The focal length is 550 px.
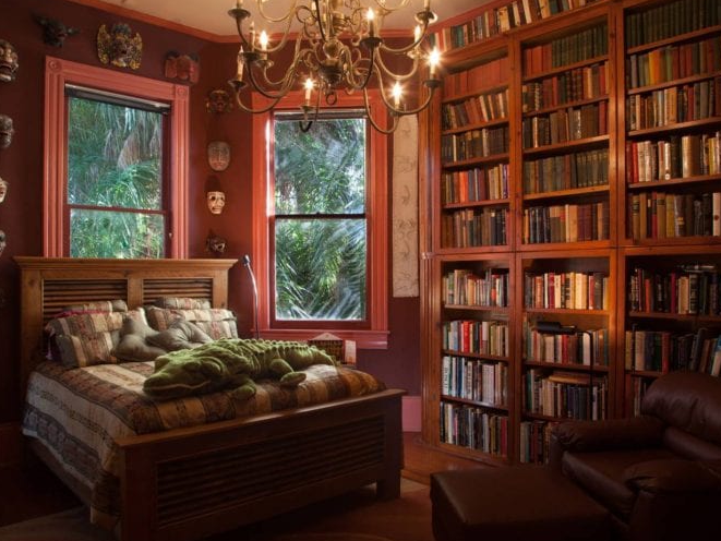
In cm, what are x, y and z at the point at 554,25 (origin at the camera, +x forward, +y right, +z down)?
(349, 122, -154)

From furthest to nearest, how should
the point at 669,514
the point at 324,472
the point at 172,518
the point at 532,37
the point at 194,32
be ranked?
the point at 194,32 > the point at 532,37 > the point at 324,472 > the point at 172,518 > the point at 669,514

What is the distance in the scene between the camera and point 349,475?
296 cm

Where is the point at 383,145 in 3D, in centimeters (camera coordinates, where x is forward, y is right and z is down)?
(455, 19, -103)

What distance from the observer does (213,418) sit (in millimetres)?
2510

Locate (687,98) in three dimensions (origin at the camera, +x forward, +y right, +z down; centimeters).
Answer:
(301, 178, -93)

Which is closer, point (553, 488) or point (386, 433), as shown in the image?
point (553, 488)

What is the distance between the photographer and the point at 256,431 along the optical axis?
8.47 ft

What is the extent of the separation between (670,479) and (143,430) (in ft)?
6.74

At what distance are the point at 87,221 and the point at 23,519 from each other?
83.4 inches

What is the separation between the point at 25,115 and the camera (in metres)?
3.81

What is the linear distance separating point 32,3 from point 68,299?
206cm

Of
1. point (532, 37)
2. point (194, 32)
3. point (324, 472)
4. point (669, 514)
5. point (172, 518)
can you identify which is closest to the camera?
point (669, 514)

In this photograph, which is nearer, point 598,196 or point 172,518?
point 172,518

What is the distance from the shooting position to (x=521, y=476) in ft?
7.77

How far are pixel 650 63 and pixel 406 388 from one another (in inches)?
113

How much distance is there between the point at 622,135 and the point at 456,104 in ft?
4.30

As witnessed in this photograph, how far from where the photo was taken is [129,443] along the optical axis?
222 cm

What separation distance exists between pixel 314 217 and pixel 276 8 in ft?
5.41

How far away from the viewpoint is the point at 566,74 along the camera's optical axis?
3.52m

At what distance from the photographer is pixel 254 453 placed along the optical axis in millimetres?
2603

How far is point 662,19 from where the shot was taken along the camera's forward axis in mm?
3097

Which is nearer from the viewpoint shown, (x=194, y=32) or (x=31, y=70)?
(x=31, y=70)
